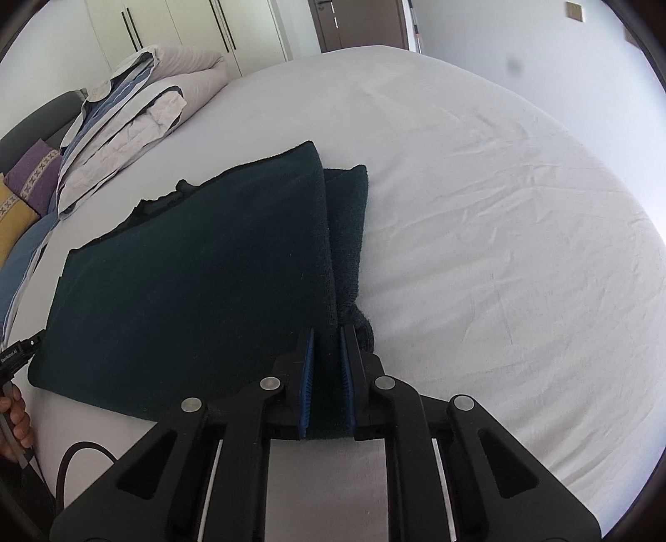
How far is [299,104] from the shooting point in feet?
1.303

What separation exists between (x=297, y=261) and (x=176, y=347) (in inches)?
4.03

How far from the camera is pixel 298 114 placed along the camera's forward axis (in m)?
0.355

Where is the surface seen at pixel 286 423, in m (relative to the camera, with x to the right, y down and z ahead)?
(-0.011, 0.044, 0.065)

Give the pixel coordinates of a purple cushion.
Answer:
(36,175)

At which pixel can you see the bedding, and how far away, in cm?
[133, 121], 51.0 cm

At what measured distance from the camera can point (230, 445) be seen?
0.051 m

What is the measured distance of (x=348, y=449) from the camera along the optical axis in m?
0.099

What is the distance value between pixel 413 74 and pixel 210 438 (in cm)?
63.5

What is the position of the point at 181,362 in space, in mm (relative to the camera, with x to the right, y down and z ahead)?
(-95, 59, 142)

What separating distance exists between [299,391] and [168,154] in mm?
564

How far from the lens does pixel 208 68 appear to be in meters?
0.821

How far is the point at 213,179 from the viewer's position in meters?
0.264

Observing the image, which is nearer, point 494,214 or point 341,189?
point 494,214

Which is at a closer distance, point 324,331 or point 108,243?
point 324,331

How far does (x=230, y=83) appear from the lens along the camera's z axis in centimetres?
91.6

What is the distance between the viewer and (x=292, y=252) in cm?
16.4

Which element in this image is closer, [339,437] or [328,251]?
[339,437]

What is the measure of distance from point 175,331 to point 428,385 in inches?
6.36
